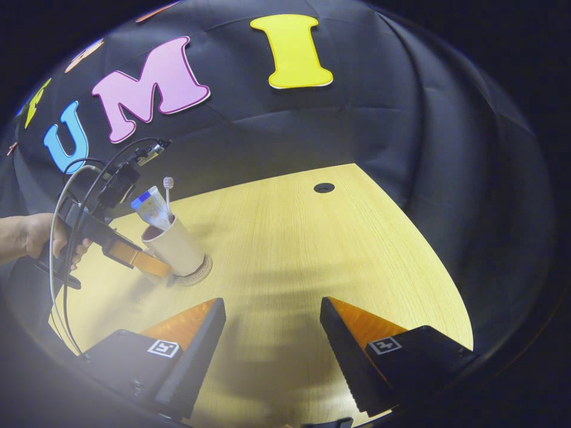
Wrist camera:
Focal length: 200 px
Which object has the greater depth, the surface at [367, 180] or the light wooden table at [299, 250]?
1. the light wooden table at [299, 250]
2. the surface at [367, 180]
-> 2
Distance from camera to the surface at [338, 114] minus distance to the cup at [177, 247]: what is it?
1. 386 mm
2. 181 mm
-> 2
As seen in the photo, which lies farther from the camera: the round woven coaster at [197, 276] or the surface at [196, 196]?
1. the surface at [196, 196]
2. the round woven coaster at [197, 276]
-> 1
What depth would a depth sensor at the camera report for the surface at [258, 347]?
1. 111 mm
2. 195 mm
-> 2
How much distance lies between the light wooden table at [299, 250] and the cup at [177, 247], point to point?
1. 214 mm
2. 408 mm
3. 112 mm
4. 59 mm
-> 1
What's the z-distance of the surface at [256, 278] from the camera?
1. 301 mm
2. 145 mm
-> 1
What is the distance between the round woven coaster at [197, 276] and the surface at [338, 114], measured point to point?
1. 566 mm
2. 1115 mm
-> 1
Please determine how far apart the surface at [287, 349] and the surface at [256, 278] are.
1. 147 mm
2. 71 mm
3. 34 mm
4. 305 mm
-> 1
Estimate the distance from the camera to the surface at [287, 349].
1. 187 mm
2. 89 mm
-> 1
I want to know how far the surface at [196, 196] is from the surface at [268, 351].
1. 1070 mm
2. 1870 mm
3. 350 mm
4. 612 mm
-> 4
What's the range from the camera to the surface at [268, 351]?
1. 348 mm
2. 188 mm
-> 2
